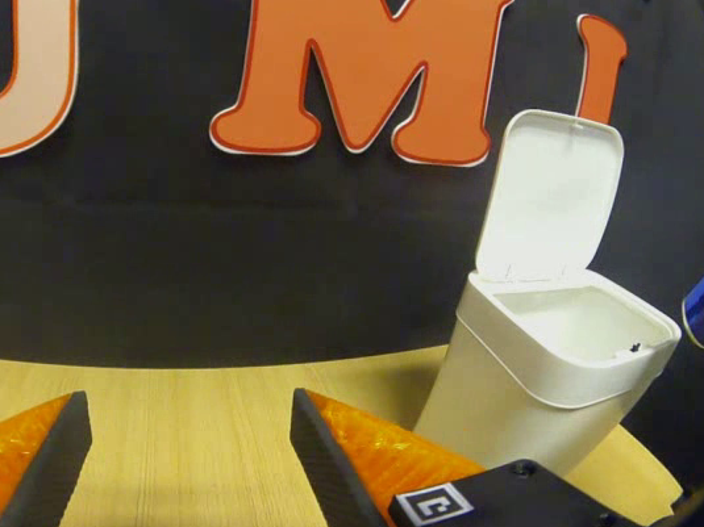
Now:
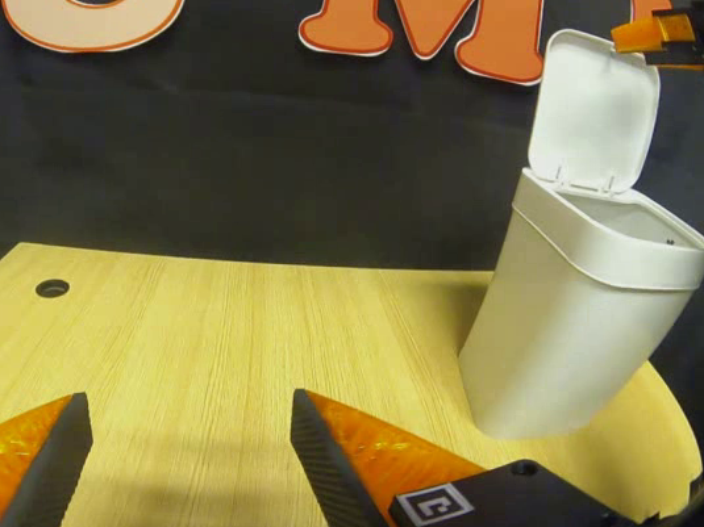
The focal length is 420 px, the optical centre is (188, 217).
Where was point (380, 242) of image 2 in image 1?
[309, 344]
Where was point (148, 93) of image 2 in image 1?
[37, 204]
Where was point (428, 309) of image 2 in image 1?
[368, 398]
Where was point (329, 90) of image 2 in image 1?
[246, 193]
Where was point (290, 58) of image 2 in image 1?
[200, 160]
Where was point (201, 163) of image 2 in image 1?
[104, 279]
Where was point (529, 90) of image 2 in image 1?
[474, 174]
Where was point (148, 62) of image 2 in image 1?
[39, 168]
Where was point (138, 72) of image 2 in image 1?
[30, 180]
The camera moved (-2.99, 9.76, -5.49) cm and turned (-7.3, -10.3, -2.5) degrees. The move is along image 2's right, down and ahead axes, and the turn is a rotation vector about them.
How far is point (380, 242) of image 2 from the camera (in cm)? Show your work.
In image 1: (309, 344)
Lens distortion: too large to triangulate
Depth by eye: about 57.3 cm
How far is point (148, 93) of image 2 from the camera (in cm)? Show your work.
In image 1: (37, 204)
Lens distortion: too large to triangulate
Depth by eye: about 50.0 cm
